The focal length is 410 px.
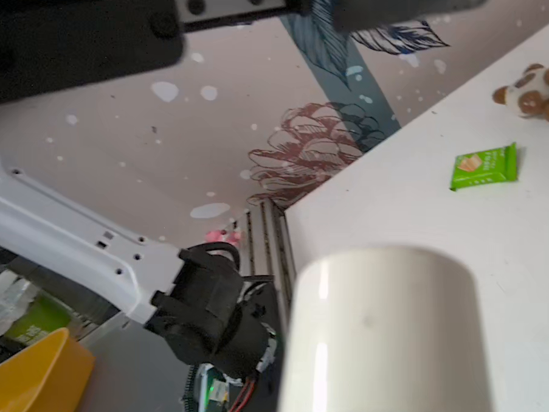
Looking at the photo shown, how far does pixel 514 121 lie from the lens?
1.581 feet

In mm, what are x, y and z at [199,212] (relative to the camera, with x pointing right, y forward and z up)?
(-118, 783, -10)

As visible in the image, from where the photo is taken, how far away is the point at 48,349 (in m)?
0.754

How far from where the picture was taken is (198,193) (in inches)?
30.14

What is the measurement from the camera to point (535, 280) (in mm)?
333

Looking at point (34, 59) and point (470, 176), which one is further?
point (470, 176)

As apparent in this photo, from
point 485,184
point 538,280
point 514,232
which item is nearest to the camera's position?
point 538,280

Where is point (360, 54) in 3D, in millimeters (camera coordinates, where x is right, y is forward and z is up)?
(144, 663, 236)

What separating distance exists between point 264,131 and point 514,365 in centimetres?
52.3

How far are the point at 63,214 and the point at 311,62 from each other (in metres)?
0.410

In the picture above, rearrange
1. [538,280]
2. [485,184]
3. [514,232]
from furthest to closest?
[485,184]
[514,232]
[538,280]

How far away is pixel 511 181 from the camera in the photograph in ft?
1.378

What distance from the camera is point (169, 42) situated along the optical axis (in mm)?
132

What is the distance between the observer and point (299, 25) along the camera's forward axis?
2.096ft

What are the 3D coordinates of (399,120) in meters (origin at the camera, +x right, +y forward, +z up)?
(0.230, 0.718, 0.148)

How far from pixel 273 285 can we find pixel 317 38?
1.189 feet

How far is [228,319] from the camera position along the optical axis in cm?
45.3

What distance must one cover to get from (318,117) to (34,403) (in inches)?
21.15

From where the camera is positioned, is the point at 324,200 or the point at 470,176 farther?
the point at 324,200

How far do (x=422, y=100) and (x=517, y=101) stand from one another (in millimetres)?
252

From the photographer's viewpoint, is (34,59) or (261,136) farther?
(261,136)

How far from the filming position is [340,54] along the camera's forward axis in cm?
66.1

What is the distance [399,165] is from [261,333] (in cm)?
28.9
